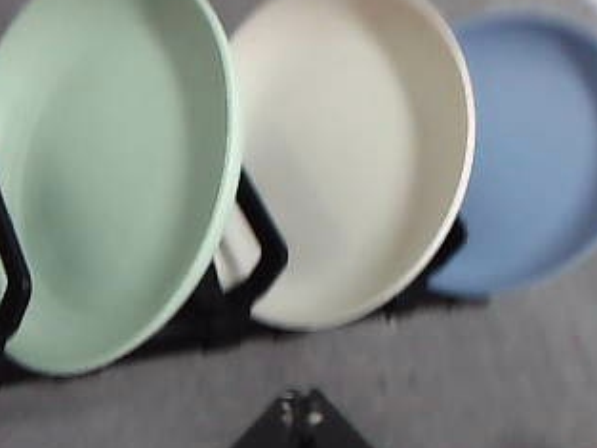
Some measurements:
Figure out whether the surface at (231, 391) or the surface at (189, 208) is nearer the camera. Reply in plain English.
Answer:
The surface at (189, 208) is in front.
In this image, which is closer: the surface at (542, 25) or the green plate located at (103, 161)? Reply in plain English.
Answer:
The green plate located at (103, 161), it seems.
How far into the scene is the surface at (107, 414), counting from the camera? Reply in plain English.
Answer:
43.5 cm or so.
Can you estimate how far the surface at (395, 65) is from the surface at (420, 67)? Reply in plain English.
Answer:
approx 2.0 cm
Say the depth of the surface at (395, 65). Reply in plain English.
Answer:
45.9 cm, roughly.
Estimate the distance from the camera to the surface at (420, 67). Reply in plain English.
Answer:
44.3 cm from the camera.
